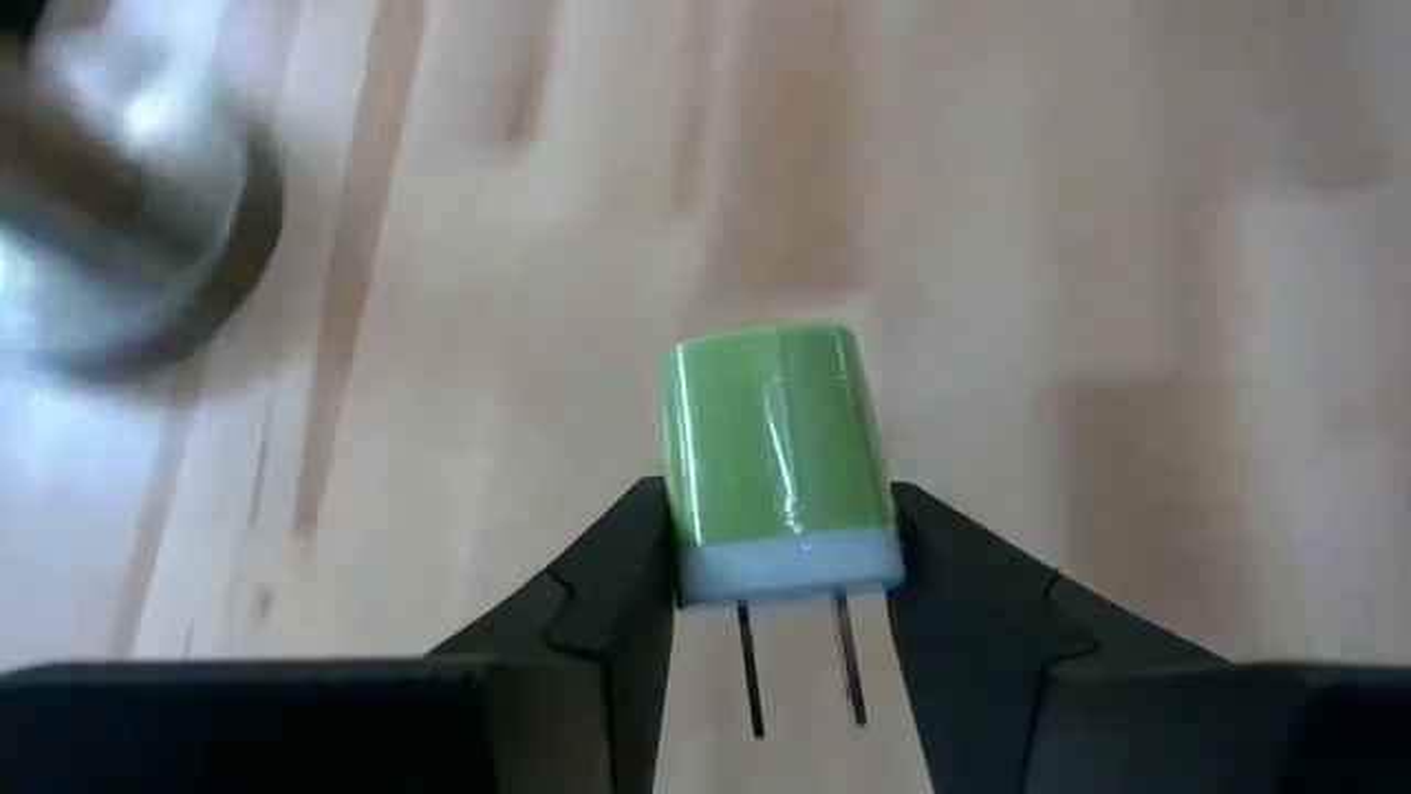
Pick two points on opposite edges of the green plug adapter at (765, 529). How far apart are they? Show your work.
Real size ≈ 2.6 cm
Opposite edges: (677, 540), (894, 515)
Apparent size = √((894 - 677)² + (540 - 515)²) = 218 px
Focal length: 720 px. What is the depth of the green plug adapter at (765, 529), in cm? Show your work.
Distance from the camera = focal length · real size / apparent size = 720 · 2.6 / 218 = 8.6 cm
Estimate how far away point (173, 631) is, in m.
0.178
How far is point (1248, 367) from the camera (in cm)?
15.9
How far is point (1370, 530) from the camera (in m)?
0.147
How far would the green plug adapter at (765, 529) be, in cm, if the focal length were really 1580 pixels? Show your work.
Distance from the camera = focal length · real size / apparent size = 1580 · 2.6 / 218 = 18.8 cm
